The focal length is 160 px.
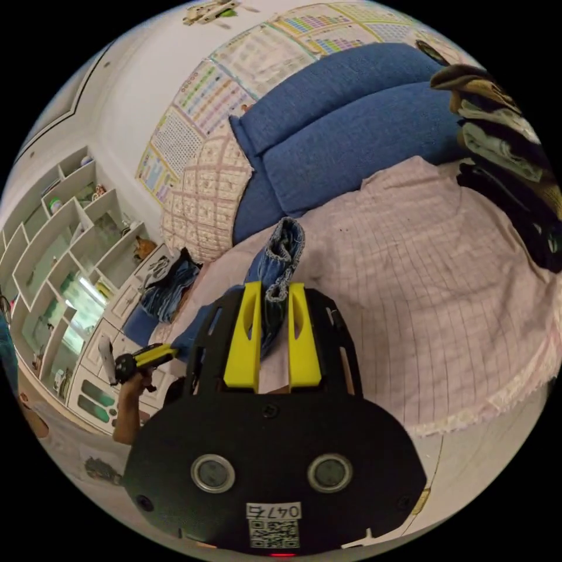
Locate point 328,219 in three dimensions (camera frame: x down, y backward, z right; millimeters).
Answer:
(-331, -764, 225)

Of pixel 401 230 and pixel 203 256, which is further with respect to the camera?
pixel 203 256

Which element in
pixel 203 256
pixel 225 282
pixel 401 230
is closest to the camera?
pixel 401 230

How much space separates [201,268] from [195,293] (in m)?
0.376

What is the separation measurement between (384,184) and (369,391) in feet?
2.771

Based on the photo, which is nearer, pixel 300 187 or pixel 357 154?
pixel 357 154

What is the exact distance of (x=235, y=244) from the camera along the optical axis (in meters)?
1.360

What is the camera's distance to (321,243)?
0.671 m

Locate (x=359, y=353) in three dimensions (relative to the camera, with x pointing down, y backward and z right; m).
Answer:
(0.147, -0.317, 0.165)

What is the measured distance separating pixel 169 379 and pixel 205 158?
115.34 inches

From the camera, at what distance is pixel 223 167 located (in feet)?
3.179

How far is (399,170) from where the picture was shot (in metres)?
0.548

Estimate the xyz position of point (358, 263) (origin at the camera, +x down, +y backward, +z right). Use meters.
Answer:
(-0.071, -0.478, 0.233)

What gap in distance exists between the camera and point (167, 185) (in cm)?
179.2

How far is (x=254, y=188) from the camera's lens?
3.344ft

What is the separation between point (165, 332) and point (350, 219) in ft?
5.404

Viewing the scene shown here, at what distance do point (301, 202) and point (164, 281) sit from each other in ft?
4.566

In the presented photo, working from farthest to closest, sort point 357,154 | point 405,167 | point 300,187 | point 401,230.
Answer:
1. point 300,187
2. point 357,154
3. point 405,167
4. point 401,230

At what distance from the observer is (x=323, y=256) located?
606 mm

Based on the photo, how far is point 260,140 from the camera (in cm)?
85.4

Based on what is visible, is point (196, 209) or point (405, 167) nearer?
point (405, 167)

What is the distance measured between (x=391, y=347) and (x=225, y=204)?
1.285 m

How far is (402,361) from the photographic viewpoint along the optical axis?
0.247 meters
